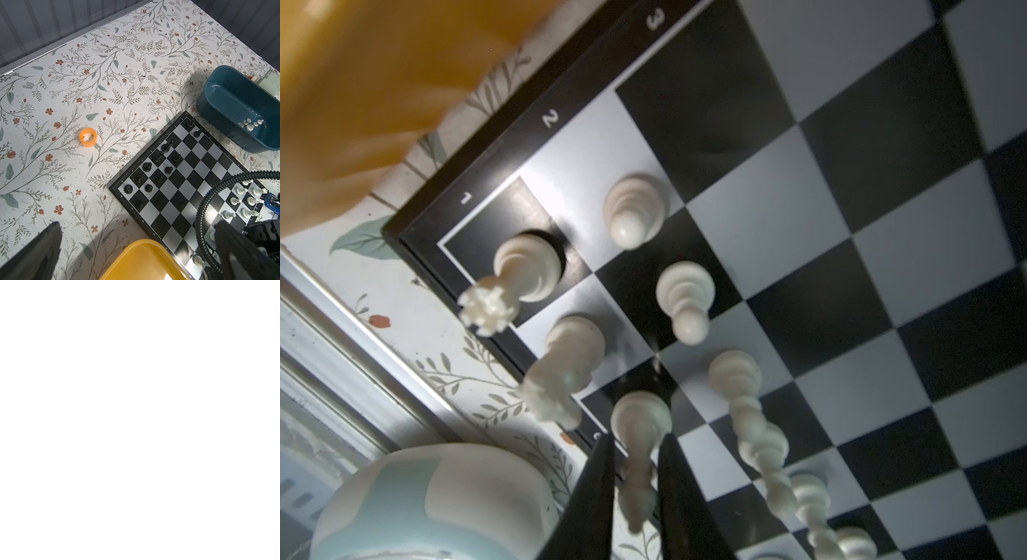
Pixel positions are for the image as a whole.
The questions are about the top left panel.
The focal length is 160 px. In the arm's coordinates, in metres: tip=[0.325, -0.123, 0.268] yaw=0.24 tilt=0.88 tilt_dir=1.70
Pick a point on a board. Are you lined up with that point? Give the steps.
Board: pixel (193, 174)
Going straight down, the gripper lands at: (119, 218)
Error right in the picture ≈ 0.171 m
Error up in the picture ≈ 0.088 m
Picture right, in the arm's axes = (cos(yaw), sin(yaw)) = (cos(0.24), sin(0.24)) = (0.971, 0.238)
Picture up, in the arm's axes = (-sin(yaw), cos(yaw)) = (-0.238, 0.971)
Move = error right × picture right + error up × picture up = 0.171 × (0.971, 0.238) + 0.088 × (-0.238, 0.971) = (0.145, 0.126) m
New position = tip + move = (0.325, -0.123) + (0.145, 0.126) = (0.470, 0.003) m
Distance to move = √(0.145² + 0.126²) = 0.192 m
Lined up (within 0.02 m)? 0.192 ≥ 0.02, so no
